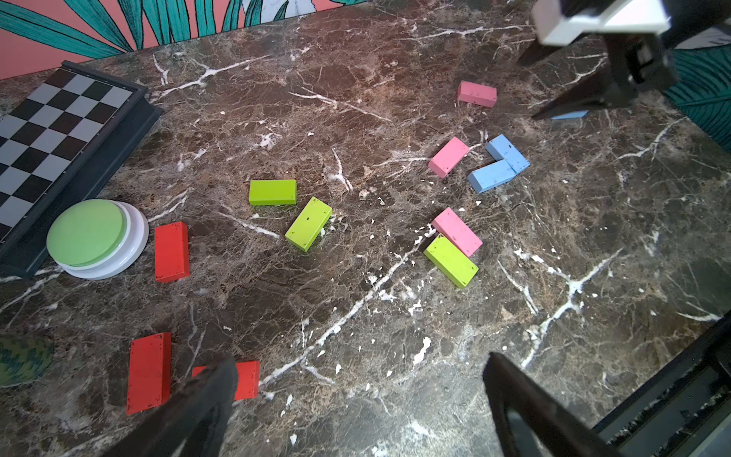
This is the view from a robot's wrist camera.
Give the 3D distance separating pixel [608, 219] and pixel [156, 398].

approx 585 millimeters

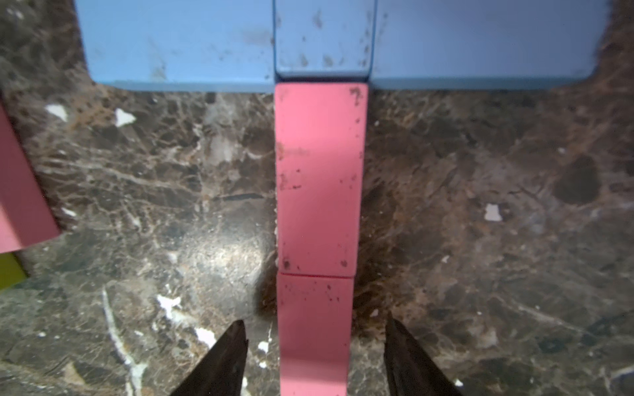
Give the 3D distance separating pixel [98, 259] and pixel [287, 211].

approx 97 millimeters

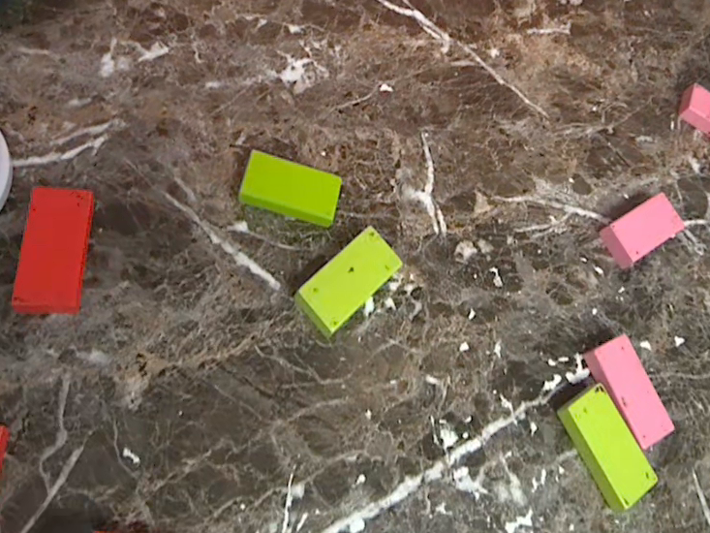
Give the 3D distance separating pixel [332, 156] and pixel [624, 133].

approx 240 millimeters

